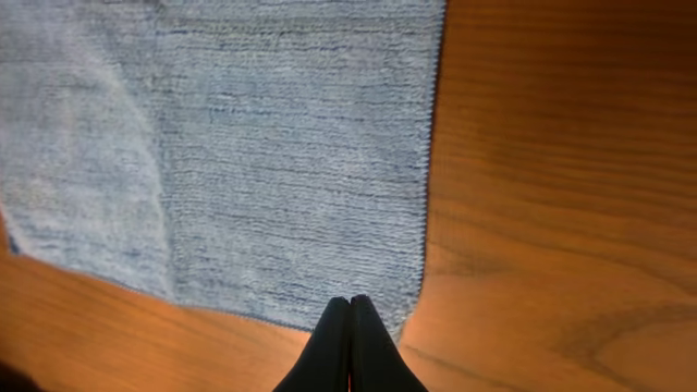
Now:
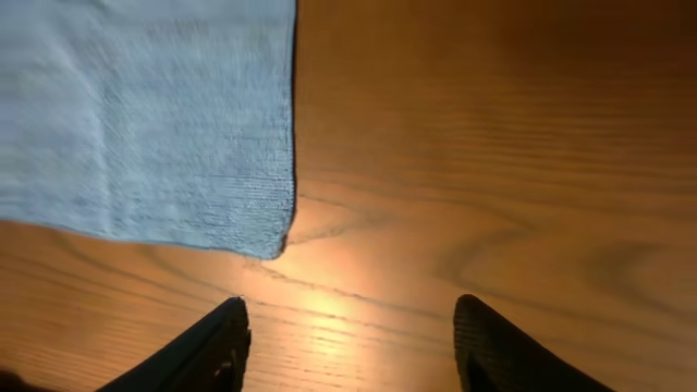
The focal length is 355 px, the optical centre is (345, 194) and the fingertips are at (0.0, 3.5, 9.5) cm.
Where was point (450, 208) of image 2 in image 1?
[597, 264]
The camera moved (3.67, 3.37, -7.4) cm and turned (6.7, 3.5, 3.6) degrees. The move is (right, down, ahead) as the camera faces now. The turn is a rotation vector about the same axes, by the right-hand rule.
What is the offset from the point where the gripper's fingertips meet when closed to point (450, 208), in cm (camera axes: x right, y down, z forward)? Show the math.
Match in image 1: (597, 264)
Lens distortion: small
Without the rotation = (597, 264) rotated by (-6.7, -3.5, -3.6) degrees = (577, 289)
Parallax in x = 577 - 450 = 127 px
Pixels from centre = 577 - 345 = 232 px
Depth = (focal length · move right - pixels from centre · move ahead) / parallax = (355 · 3.67 - 232 · (-7.4)) / 127 = (1302.85 - (-1716.8)) / 127 = 3019.65 / 127 = 23.8 cm
Right of the camera = (x - centre x) · depth / focal length = (450 - 345) · 23.8 / 355 = 7.0 cm
Down from the camera = (y - centre y) · depth / focal length = (208 - 194) · 23.8 / 355 = 0.9 cm
From the fingertips = (right, down, depth) - fingertips = (7.0, 0.9, 23.8) - (0.0, 3.5, 9.5) = (7.0, -2.6, 14.3) cm
Between the fingers? no
